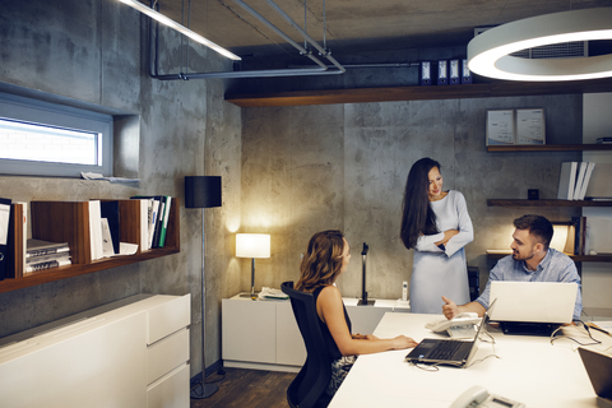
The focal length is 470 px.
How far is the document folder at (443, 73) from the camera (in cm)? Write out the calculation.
Edge pixels: (442, 59), (442, 85)
Physical size ≈ 23.8 cm
Size in the image = 85 - 59 = 26 px
Depth = focal length × physical size / size in the image = 470 × 23.8 / 26 = 430.2 cm
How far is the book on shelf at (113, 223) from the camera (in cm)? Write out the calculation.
Edge pixels: (113, 200), (115, 253)
Physical size ≈ 32.1 cm
Size in the image = √((115 - 113)² + (253 - 200)²) = 53 px
Depth = focal length × physical size / size in the image = 470 × 32.1 / 53 = 284.7 cm
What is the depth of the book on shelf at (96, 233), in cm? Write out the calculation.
Edge pixels: (94, 200), (97, 259)
Physical size ≈ 34.0 cm
Size in the image = √((97 - 94)² + (259 - 200)²) = 59 px
Depth = focal length × physical size / size in the image = 470 × 34.0 / 59 = 270.8 cm
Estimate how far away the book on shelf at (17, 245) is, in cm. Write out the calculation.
Edge pixels: (20, 202), (15, 278)
Physical size ≈ 35.1 cm
Size in the image = √((20 - 15)² + (278 - 202)²) = 76 px
Depth = focal length × physical size / size in the image = 470 × 35.1 / 76 = 217.1 cm
